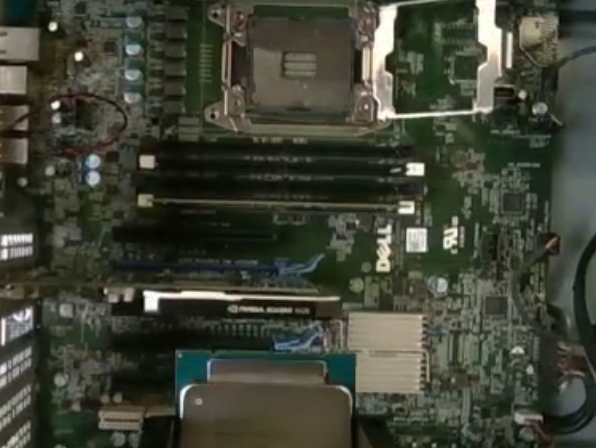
Question: What's the as-the-crow-flies distance from the spot at x=265, y=19 to the spot at x=187, y=330 in millimetres? No need to be exact. Say it as you would aloud.
Answer: one hundred seventy-eight millimetres

Question: Please verify whether the lens is less than 800 millimetres from the spot at x=453, y=297. (Y/N)
Answer: Y

Question: Where along the depth axis is the spot at x=265, y=19, counting from the camera in millimetres? No need to be exact. Say it as you would aloud.
Answer: three hundred fifty-two millimetres

Question: Can you measure the spot at x=526, y=407 to the spot at x=453, y=297 in millimetres? No need to be exact. Say it as you would aloud.
Answer: seventy-six millimetres

Question: Let me check the distance from the spot at x=67, y=121 to the spot at x=483, y=267. In millimetres, please. No need to be exact. Say it as you would aloud.
Answer: two hundred forty-seven millimetres

Question: how far away is the spot at x=187, y=330 from the camera in this shot
In millimetres, please. No need to be exact. Say it as you would aloud.
Answer: three hundred forty-eight millimetres

Question: Depth to the spot at x=483, y=267, please. In millimetres, please. No need to be exact. Say it as you would aloud.
Answer: three hundred seventy-one millimetres

